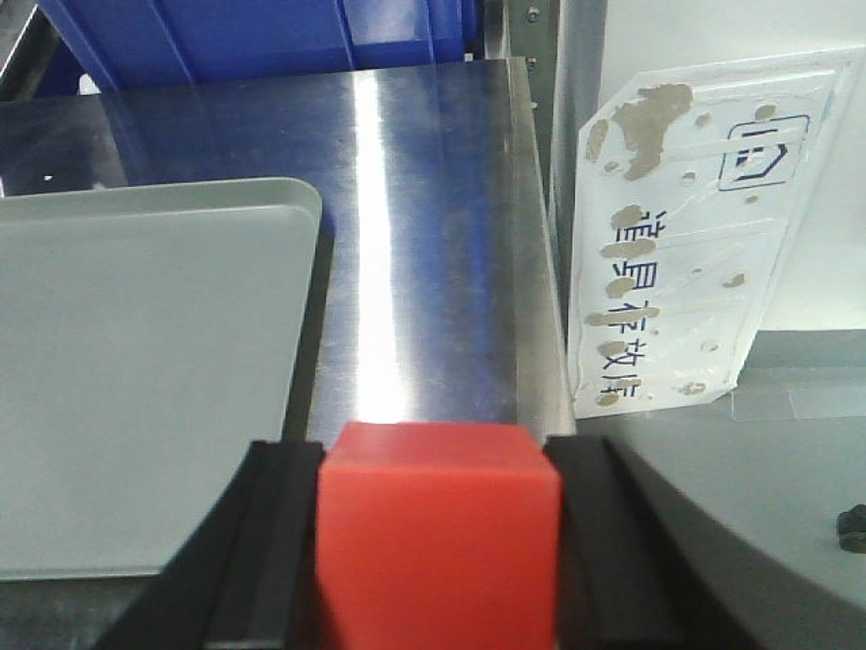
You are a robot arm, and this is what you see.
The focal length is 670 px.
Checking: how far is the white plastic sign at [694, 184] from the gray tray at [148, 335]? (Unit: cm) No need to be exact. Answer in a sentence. Measured in 3D, the distance from the white plastic sign at [694, 184] to the gray tray at [148, 335] is 69 cm.
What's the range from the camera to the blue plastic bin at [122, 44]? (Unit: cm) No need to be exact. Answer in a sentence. Along the camera's viewing axis, the blue plastic bin at [122, 44] is 54 cm out.
